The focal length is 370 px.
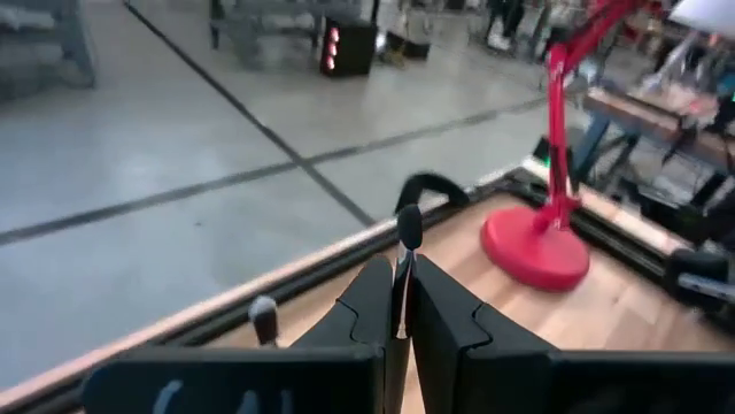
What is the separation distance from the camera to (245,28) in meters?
3.04

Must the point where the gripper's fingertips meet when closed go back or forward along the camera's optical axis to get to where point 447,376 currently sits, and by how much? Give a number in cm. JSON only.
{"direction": "back", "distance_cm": 4.2}

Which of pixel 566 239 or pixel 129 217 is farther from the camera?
pixel 129 217

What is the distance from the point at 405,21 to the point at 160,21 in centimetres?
241.8

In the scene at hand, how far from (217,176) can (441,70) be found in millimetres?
2976

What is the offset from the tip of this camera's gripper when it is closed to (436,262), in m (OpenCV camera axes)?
(0.075, 0.046, 0.361)

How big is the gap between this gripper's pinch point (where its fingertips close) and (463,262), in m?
0.39

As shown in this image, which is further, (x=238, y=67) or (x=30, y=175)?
(x=238, y=67)

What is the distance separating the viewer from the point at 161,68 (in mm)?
2676

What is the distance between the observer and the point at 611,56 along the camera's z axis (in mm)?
3719

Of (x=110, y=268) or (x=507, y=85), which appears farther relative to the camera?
(x=507, y=85)

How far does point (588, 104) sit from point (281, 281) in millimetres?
1470

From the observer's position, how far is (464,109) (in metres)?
3.17

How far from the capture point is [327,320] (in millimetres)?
67

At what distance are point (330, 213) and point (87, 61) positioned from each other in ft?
5.85

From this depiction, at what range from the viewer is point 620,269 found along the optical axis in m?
0.53

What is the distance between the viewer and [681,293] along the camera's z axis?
37.5 centimetres

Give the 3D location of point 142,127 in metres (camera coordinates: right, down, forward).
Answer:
(-1.244, -0.459, 2.022)

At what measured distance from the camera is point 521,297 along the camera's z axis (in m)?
0.45

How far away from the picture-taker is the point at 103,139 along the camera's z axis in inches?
73.07

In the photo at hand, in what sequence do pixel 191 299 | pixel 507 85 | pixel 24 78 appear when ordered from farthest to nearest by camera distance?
pixel 507 85 > pixel 24 78 > pixel 191 299

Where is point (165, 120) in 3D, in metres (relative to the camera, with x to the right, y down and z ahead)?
(-1.173, -0.522, 2.125)

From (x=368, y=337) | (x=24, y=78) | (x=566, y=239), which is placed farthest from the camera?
(x=24, y=78)

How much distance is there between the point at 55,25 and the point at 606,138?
2857mm

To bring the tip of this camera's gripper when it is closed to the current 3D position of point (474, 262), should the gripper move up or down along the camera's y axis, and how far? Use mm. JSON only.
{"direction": "down", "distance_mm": 48}

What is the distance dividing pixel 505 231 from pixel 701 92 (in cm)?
172.0

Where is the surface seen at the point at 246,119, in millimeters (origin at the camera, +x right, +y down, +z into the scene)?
(-769, -571, 2307)
